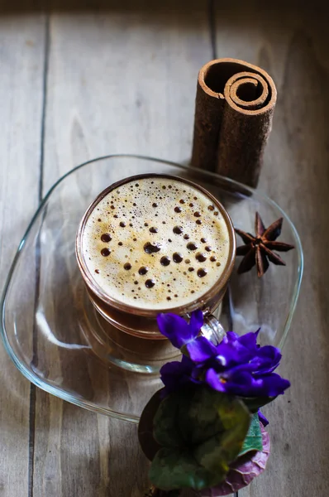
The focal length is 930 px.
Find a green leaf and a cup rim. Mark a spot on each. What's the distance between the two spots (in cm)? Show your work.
Green leaf: at (197, 438), depth ≈ 35.0 cm
Cup rim: at (150, 311), depth ≈ 37.3 cm
Difference in the image plane ≈ 5.0 cm
Depth difference = 37.3 - 35.0 = 2.3 cm
Distance = √(difference in the image plane² + depth difference²) = √(5.0² + 2.3²) = 5.5 cm
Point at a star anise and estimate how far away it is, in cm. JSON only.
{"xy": [261, 247], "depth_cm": 42.1}
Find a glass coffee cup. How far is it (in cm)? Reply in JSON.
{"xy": [155, 253], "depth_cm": 38.7}
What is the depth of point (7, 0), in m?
0.51
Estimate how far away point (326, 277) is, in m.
0.43
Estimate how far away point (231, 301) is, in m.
0.42
